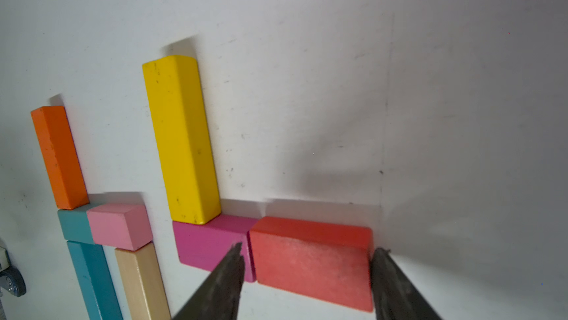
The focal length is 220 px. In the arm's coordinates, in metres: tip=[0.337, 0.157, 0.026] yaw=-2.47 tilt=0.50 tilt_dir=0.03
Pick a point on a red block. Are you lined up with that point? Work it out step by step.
Red block: pixel (310, 256)
Going straight down, the gripper lands at: (316, 255)
Error right in the picture ≈ -0.003 m
Error up in the picture ≈ -0.002 m
Picture right, in the arm's axes = (cos(yaw), sin(yaw)) = (cos(-2.47), sin(-2.47)) = (-0.783, -0.622)
Picture up, in the arm's axes = (-sin(yaw), cos(yaw)) = (0.622, -0.783)
Move = error right × picture right + error up × picture up = -0.003 × (-0.783, -0.622) + (-0.002) × (0.622, -0.783) = (0.001, 0.003) m
Goal = tip + move = (0.337, 0.157) + (0.001, 0.003) = (0.338, 0.160) m
Length of the move = √(0.001² + 0.003²) = 0.003 m
Lined up (within 0.02 m)? 0.003 < 0.02, so yes
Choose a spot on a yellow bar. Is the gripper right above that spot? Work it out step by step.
Yellow bar: pixel (172, 74)
Going straight down, the gripper lands at: (316, 255)
Error right in the picture ≈ -0.084 m
Error up in the picture ≈ 0.074 m
Picture right, in the arm's axes = (cos(yaw), sin(yaw)) = (cos(-2.47), sin(-2.47)) = (-0.783, -0.622)
Picture up, in the arm's axes = (-sin(yaw), cos(yaw)) = (0.622, -0.783)
Move = error right × picture right + error up × picture up = -0.084 × (-0.783, -0.622) + 0.074 × (0.622, -0.783) = (0.112, -0.006) m
Goal = tip + move = (0.337, 0.157) + (0.112, -0.006) = (0.449, 0.151) m
Length of the move = √(0.112² + (-0.006)²) = 0.112 m
Lined up (within 0.02 m)? 0.112 ≥ 0.02, so no
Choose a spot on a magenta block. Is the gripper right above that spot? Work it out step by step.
Magenta block: pixel (205, 242)
Going straight down, the gripper lands at: (316, 255)
Error right in the picture ≈ -0.071 m
Error up in the picture ≈ -0.017 m (as if seen from straight overhead; perspective puts the point's pixel above the landing spot)
Picture right, in the arm's axes = (cos(yaw), sin(yaw)) = (cos(-2.47), sin(-2.47)) = (-0.783, -0.622)
Picture up, in the arm's axes = (-sin(yaw), cos(yaw)) = (0.622, -0.783)
Move = error right × picture right + error up × picture up = -0.071 × (-0.783, -0.622) + (-0.017) × (0.622, -0.783) = (0.045, 0.057) m
Goal = tip + move = (0.337, 0.157) + (0.045, 0.057) = (0.382, 0.214) m
Length of the move = √(0.045² + 0.057²) = 0.073 m
Lined up (within 0.02 m)? 0.073 ≥ 0.02, so no
